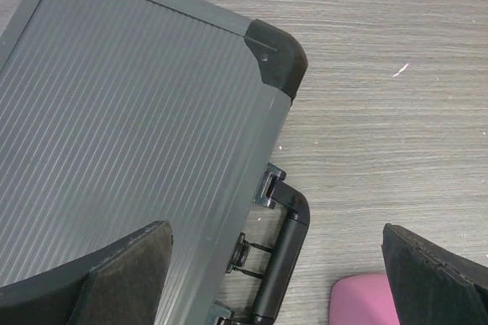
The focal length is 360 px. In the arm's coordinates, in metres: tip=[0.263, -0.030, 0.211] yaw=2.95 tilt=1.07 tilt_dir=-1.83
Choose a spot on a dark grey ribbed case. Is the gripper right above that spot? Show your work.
Dark grey ribbed case: at (95, 132)
Where the gripper would land: (252, 241)
Error right in the image: about -0.110 m
Error up in the image: about 0.068 m
Image right, in the arm's axes = (cos(yaw), sin(yaw)) = (cos(2.95), sin(2.95)) = (-0.982, 0.190)
Image up, in the arm's axes = (-sin(yaw), cos(yaw)) = (-0.190, -0.982)
Move = error right * image right + error up * image up = -0.110 * (-0.982, 0.190) + 0.068 * (-0.190, -0.982) = (0.095, -0.088) m
Goal = tip + move = (0.263, -0.030) + (0.095, -0.088) = (0.358, -0.118) m
Length of the move = sqrt(0.095^2 + (-0.088)^2) = 0.129 m
Lined up (within 0.02 m)? 0.129 >= 0.02, so no
